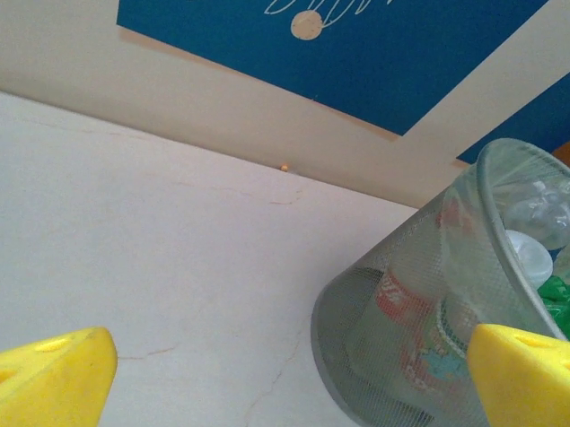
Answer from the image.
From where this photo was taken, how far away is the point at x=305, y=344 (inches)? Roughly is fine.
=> ~17 inches.
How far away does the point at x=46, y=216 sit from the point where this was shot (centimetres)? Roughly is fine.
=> ~37 centimetres.
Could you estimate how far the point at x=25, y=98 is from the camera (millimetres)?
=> ~441 millimetres.
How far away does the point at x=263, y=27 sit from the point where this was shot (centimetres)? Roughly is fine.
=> ~39 centimetres.
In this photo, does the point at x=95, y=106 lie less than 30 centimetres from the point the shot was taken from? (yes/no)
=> No.
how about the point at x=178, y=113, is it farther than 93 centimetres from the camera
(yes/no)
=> No.
